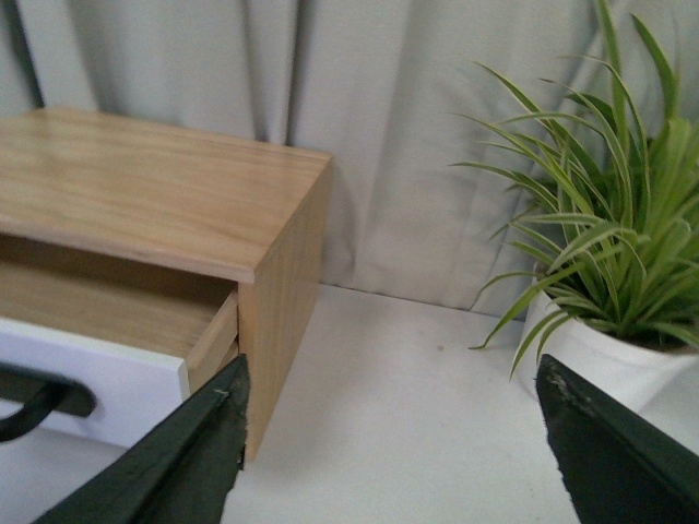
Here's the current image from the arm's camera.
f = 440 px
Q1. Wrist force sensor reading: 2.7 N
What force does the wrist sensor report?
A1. 2.7 N

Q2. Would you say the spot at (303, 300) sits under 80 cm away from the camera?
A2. yep

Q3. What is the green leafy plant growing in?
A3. The plant is growing in a white pot.

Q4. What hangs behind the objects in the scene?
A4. A pale grey curtain hangs behind them.

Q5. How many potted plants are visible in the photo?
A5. One

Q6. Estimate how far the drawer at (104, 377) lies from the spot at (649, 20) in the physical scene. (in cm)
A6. 53.5 cm

